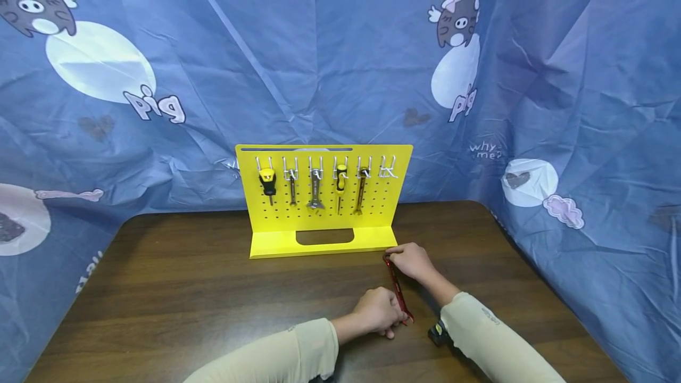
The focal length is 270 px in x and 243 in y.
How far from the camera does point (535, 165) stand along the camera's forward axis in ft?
1.946

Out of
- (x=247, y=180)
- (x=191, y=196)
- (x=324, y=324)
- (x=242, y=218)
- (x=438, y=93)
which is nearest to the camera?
(x=324, y=324)

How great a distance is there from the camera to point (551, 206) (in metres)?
0.583

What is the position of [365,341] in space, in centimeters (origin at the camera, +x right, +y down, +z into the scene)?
(4.1, 30.7, 49.7)

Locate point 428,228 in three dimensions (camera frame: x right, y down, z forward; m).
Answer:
(0.236, 0.111, 0.743)

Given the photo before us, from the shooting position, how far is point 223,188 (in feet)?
2.027

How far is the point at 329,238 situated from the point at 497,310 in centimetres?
40.7

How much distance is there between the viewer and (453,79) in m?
0.493

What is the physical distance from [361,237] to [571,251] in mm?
444

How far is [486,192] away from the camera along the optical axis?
2.549ft

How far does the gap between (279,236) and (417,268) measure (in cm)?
33.5

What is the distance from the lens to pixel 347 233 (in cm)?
70.0

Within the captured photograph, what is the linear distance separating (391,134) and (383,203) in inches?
7.47

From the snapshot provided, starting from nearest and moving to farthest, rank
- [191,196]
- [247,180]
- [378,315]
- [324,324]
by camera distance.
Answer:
[324,324], [378,315], [247,180], [191,196]

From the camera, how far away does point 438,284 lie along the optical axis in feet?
1.622

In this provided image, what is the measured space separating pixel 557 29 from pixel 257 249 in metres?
0.746

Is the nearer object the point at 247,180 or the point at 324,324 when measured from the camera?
the point at 324,324

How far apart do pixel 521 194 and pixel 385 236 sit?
13.32 inches

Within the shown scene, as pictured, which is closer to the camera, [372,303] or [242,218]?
[372,303]

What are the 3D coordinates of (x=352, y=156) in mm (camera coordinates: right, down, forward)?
(20, -82, 562)

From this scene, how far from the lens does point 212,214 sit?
2.299 feet

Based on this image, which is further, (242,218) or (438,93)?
(242,218)

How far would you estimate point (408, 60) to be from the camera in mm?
461
